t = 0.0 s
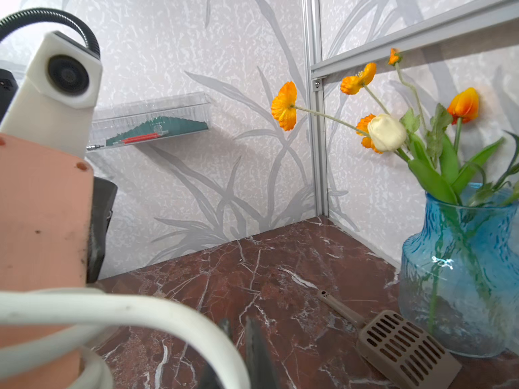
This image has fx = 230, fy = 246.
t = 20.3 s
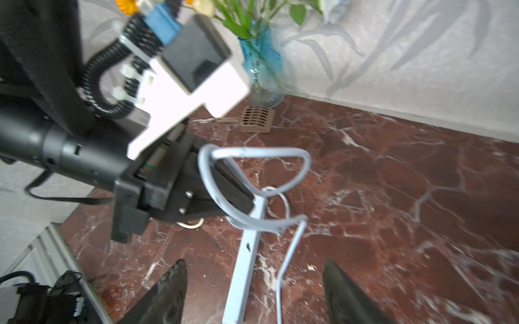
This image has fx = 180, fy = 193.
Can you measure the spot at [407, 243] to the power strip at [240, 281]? around 0.314 m
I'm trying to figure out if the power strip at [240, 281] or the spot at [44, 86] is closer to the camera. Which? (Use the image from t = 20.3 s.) the spot at [44, 86]
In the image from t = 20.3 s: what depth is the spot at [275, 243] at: around 0.389 m
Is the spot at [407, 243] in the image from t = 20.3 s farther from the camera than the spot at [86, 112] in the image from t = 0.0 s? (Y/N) Y
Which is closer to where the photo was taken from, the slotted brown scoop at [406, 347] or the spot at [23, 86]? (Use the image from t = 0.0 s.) the spot at [23, 86]
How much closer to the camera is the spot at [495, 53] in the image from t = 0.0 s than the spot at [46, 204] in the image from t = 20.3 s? 0.261 m
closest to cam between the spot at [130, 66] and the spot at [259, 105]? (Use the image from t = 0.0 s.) the spot at [130, 66]
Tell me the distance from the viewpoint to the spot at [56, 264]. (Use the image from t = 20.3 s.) around 0.510 m
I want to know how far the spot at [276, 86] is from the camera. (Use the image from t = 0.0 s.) around 0.632 m
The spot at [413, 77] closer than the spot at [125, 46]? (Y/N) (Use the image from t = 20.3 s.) N
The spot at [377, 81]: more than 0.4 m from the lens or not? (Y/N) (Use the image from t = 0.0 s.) Y
